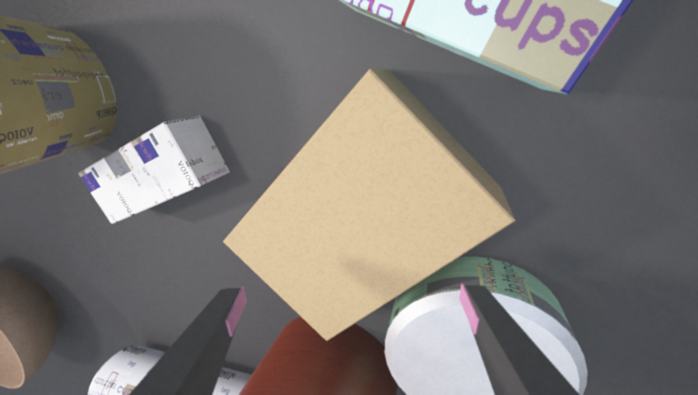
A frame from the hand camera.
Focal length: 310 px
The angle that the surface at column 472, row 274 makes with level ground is 90 degrees.
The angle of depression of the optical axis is 62 degrees.
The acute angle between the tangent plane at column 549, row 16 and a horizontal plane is 0 degrees.
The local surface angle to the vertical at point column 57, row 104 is 6 degrees.
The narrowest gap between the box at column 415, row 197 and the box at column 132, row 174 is 0.029m.
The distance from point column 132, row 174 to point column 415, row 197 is 0.153m.
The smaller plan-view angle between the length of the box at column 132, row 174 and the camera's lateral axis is 24 degrees.
